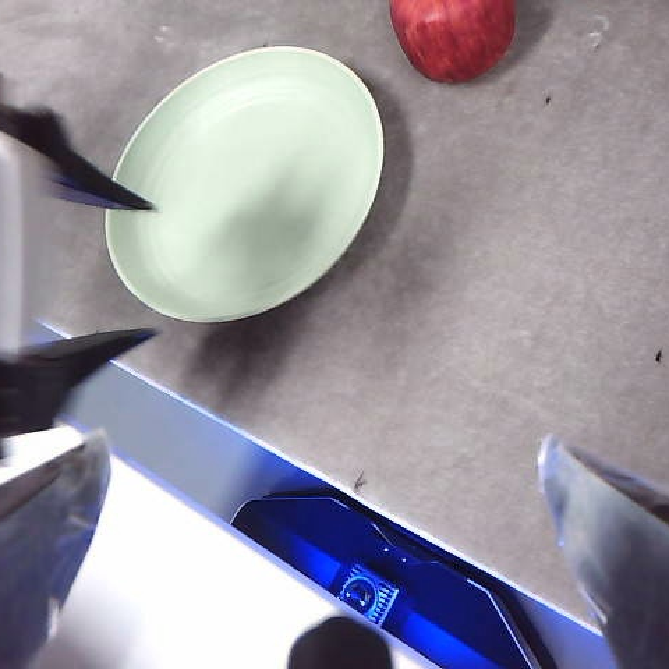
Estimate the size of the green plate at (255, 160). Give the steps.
True size ≈ 19.9 cm
Edge pixels: (135, 294), (354, 75)
Apparent size = √((354 - 135)² + (294 - 75)²) = 310 px
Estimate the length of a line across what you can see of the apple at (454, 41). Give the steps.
True size ≈ 6.5 cm
Edge pixels: (399, 41), (510, 41)
Apparent size = 510 - 399 = 111 px
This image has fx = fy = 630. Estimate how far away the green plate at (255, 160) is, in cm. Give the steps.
Distance = focal length · true size / apparent size = 630 · 19.9 / 310 = 40.4 cm
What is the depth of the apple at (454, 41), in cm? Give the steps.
Distance = focal length · true size / apparent size = 630 · 6.5 / 111 = 36.9 cm
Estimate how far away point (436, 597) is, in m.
0.905
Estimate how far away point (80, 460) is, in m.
0.114
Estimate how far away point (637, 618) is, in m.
0.100
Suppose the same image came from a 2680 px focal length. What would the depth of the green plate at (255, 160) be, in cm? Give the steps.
Distance = focal length · true size / apparent size = 2680 · 19.9 / 310 = 172.0 cm
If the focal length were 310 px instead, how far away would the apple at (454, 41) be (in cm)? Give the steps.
Distance = focal length · true size / apparent size = 310 · 6.5 / 111 = 18.2 cm
